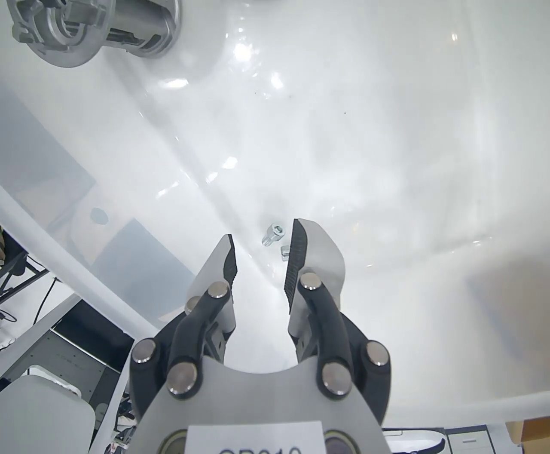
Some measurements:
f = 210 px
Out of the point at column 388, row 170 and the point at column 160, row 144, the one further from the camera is the point at column 160, row 144.
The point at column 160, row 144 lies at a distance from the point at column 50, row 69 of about 86 mm.
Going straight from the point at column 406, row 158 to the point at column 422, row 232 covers 53 mm.
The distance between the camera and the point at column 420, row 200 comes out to 124 mm.
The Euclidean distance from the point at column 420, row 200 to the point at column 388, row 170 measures 29 mm.
